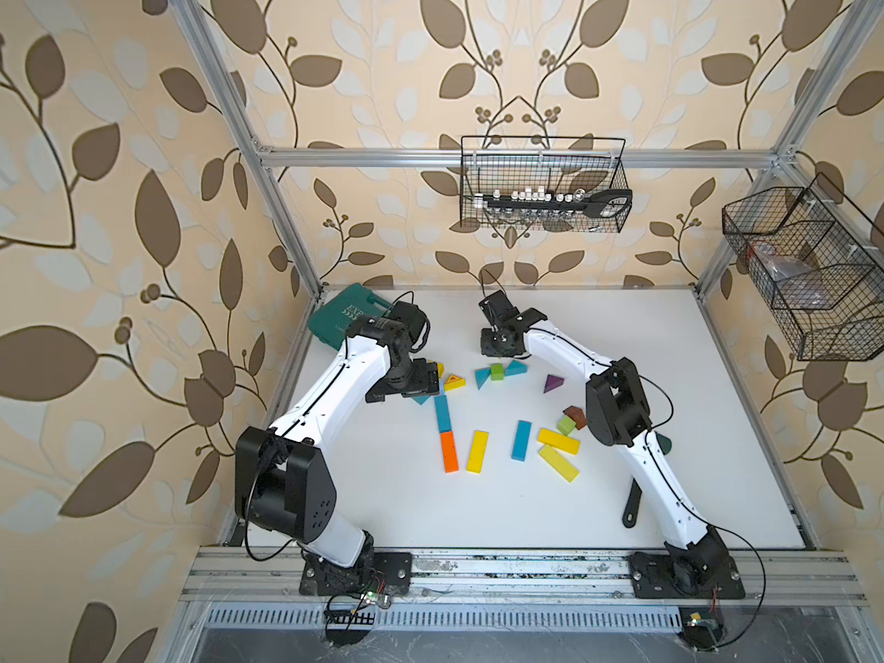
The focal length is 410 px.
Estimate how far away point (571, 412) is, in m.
0.953
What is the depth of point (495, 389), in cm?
101.1
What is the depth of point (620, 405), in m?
0.680
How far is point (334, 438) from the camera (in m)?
0.489
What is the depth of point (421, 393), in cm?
75.2
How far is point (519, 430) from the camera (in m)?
0.935
